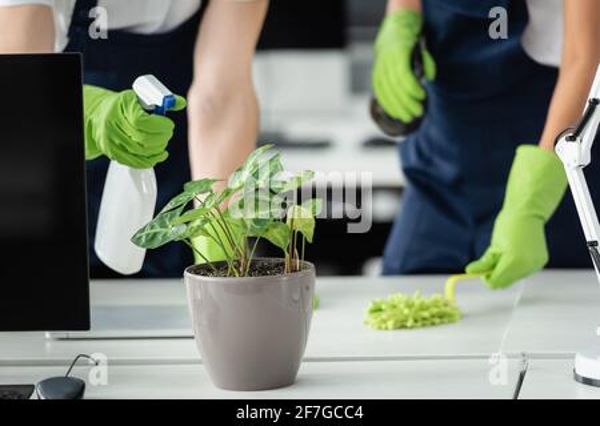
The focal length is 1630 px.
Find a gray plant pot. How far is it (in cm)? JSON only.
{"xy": [252, 326], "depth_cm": 187.2}
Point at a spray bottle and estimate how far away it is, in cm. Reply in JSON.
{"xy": [130, 195], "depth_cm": 218.0}
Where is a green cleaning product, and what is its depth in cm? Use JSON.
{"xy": [415, 309], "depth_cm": 220.2}
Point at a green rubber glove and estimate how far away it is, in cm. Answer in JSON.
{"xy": [523, 218], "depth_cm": 241.4}
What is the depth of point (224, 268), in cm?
193.2
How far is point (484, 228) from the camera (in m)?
2.964
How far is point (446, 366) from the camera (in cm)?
199.5
